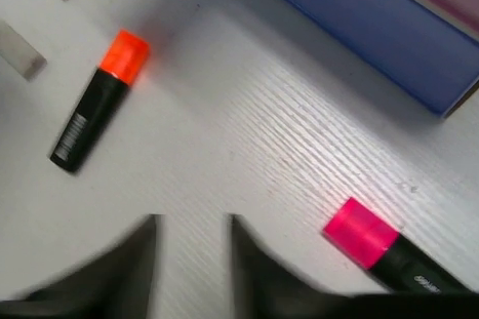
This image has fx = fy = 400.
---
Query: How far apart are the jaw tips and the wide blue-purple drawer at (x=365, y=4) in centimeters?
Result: 14.5
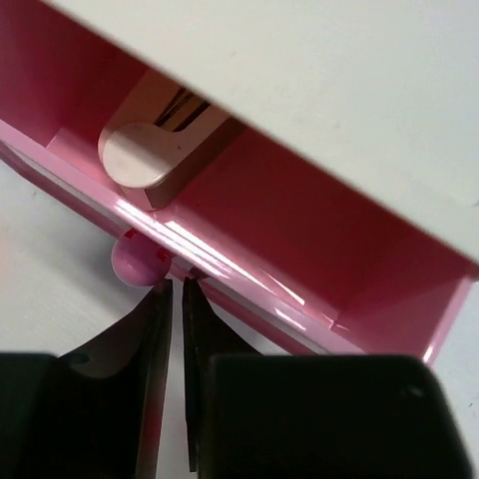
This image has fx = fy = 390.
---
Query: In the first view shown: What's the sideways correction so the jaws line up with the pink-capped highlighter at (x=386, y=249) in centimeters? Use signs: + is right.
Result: 9.9
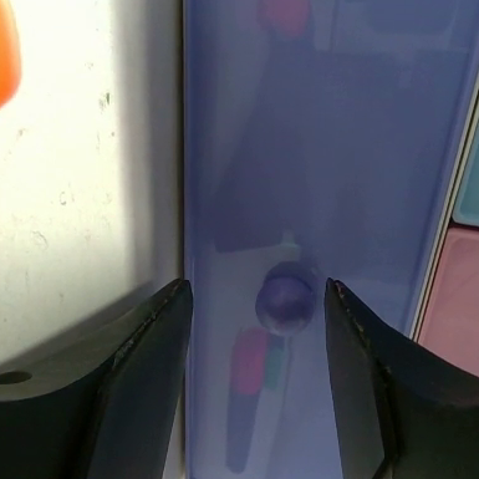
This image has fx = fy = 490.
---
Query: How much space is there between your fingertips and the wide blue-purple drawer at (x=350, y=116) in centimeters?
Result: 5.8
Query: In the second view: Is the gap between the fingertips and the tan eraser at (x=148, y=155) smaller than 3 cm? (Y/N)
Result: N
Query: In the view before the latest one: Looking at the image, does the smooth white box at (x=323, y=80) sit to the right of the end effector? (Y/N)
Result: Y
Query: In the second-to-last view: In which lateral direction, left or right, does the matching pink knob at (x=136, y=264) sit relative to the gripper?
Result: left
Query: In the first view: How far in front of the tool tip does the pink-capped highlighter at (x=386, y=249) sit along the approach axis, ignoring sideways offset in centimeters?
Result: 2.4
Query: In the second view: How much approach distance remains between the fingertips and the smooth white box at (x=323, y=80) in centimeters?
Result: 0.9
